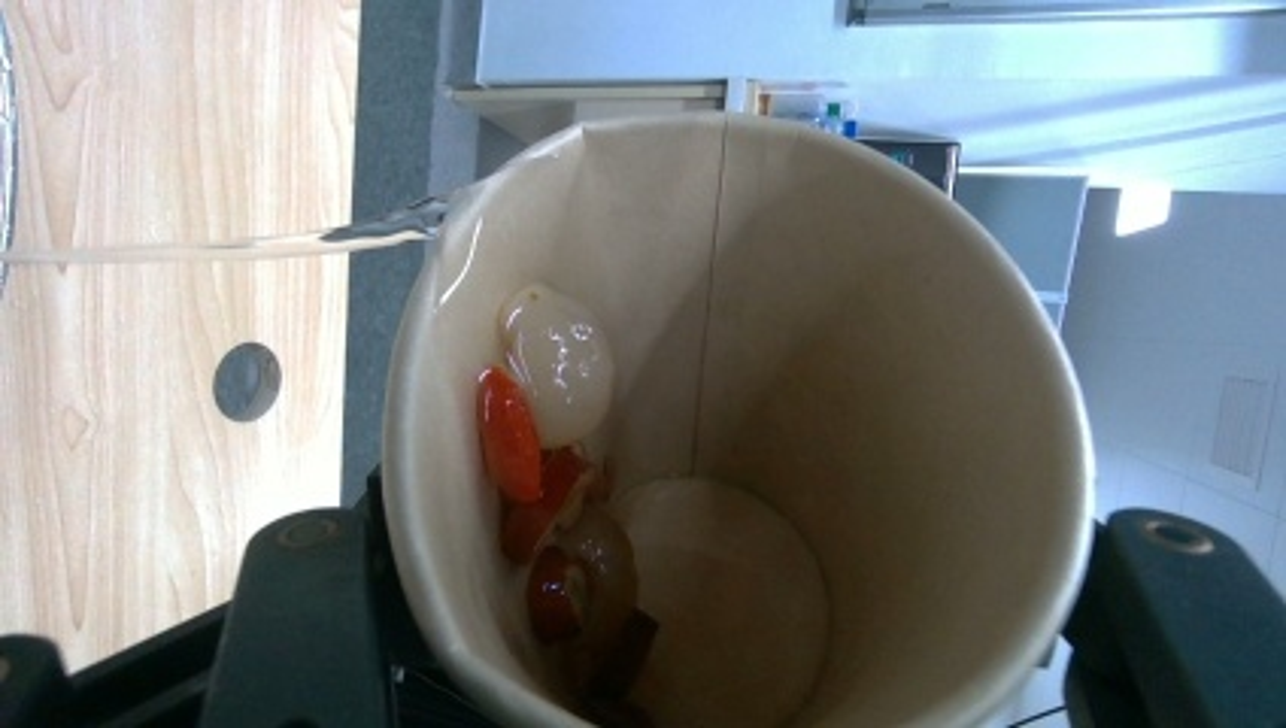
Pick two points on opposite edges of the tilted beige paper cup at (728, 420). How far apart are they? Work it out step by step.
Real size ≈ 7.6 cm
Edges: (386, 420), (1084, 420)
Size in pixels = 1084 − 386 = 698 px
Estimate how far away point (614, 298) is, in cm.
12.7
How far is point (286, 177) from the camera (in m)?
0.416
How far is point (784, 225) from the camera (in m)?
0.113
